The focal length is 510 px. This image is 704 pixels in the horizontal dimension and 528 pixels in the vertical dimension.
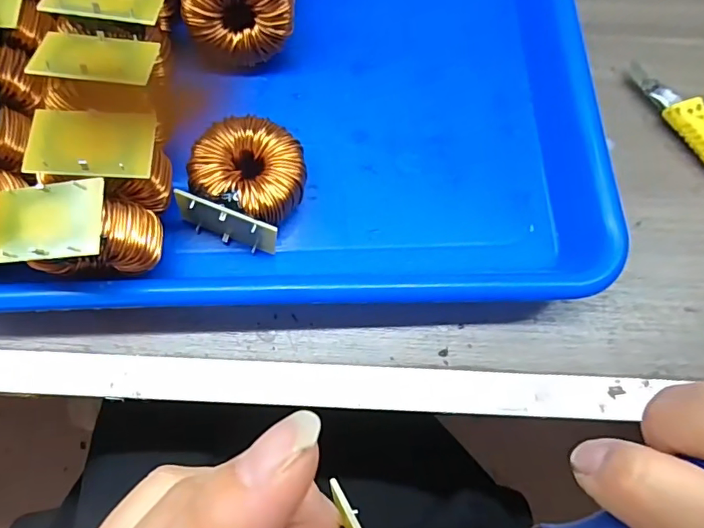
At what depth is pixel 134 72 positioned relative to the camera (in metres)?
0.20

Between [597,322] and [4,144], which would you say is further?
[597,322]

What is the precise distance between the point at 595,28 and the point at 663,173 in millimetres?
95

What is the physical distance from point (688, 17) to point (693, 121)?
7.9cm

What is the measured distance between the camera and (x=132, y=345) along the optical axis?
228 millimetres

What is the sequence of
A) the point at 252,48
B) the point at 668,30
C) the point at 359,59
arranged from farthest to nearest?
the point at 668,30, the point at 359,59, the point at 252,48

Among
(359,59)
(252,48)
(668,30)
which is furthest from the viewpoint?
(668,30)

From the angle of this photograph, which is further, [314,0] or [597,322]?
[314,0]

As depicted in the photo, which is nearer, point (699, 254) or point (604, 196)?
point (604, 196)

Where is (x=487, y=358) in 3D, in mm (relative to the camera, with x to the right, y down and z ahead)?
(62, 46, 254)

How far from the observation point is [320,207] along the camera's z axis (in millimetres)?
261

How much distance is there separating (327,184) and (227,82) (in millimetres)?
80

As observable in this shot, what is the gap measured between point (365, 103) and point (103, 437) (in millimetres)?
283

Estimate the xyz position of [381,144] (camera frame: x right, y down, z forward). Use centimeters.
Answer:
(1.3, -6.3, 27.7)

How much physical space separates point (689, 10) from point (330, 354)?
0.29 metres

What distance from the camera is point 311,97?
27.9cm

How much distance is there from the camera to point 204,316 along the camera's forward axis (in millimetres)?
237

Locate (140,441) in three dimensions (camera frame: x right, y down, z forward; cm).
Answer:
(-15.8, 13.2, 34.8)

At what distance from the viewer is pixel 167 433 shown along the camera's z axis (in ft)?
1.19

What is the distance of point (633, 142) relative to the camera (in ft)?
0.98

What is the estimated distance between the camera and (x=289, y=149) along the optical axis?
0.797ft

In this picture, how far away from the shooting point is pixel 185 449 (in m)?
0.36

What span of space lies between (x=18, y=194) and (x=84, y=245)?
0.04 metres
